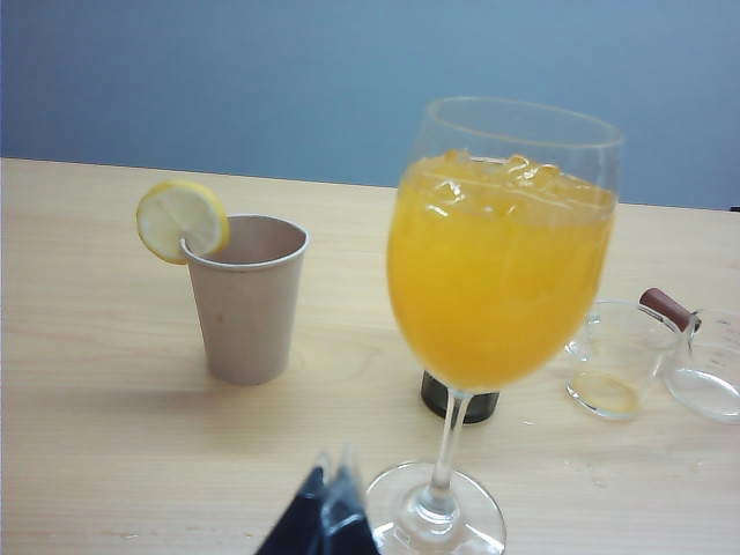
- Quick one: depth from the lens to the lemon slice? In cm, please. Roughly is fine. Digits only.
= 31
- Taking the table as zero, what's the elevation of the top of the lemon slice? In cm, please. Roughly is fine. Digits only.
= 12
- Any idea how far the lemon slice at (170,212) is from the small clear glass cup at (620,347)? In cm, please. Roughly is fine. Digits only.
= 35
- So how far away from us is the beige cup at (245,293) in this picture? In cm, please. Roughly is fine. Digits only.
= 30
